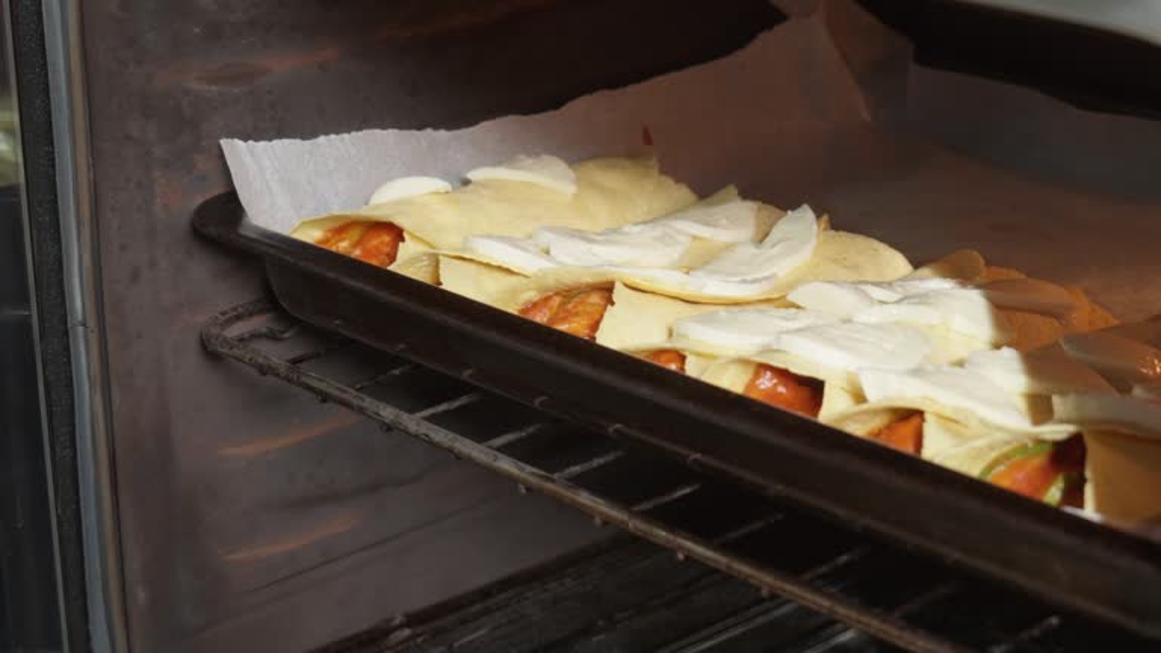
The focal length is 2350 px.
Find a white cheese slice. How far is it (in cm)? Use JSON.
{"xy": [947, 392], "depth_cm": 86.3}
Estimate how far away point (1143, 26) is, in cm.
70.8
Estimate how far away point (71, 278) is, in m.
0.969
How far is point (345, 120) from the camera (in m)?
1.082
